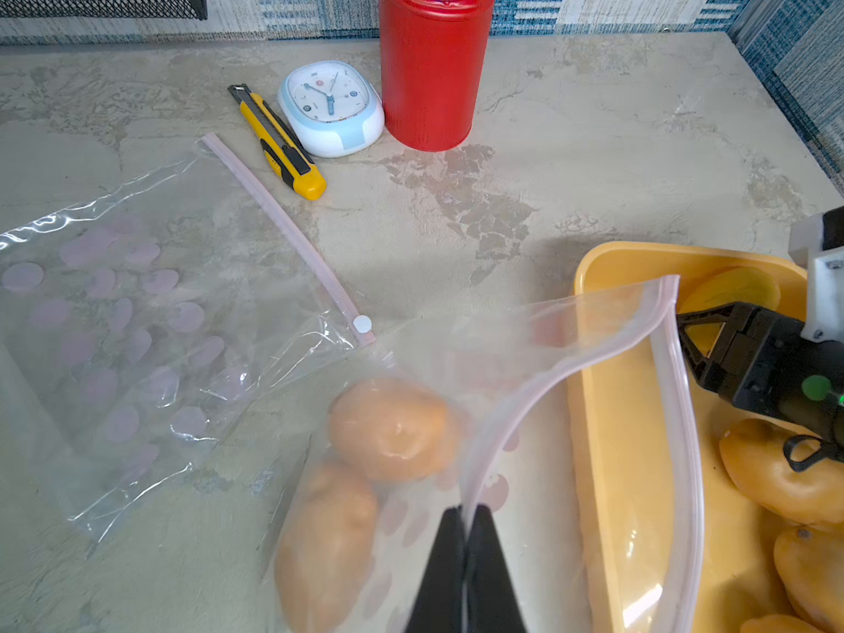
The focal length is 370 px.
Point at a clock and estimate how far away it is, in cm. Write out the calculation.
Location: (328, 101)
Edges: (308, 64), (356, 151)
Span in the image = sqrt((356 - 308)**2 + (151 - 64)**2) = 99 px
Actual span ~ 10.6 cm
Distance from the camera = focal length * actual span / span in the image = 370 * 10.6 / 99 = 39.6 cm
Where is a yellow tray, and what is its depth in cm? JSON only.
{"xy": [632, 437], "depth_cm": 32.8}
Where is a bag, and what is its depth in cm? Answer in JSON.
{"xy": [163, 300], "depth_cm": 31.5}
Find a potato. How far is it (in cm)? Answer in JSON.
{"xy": [811, 497], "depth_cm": 26.9}
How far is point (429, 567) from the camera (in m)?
0.074
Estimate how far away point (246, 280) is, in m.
0.332
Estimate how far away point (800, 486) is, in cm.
27.1
